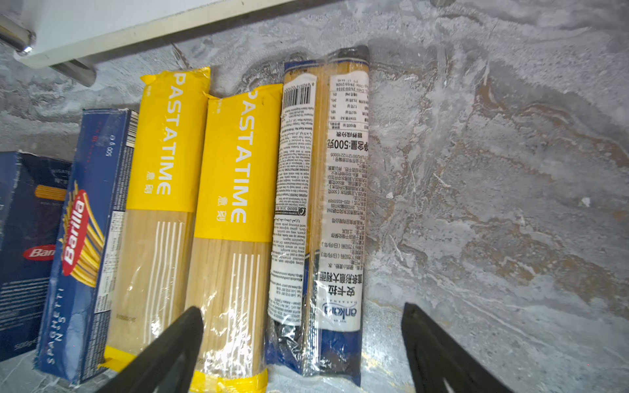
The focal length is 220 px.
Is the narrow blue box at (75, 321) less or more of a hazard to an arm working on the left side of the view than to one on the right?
more
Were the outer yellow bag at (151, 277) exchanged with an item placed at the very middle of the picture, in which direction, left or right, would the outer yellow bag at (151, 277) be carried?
right
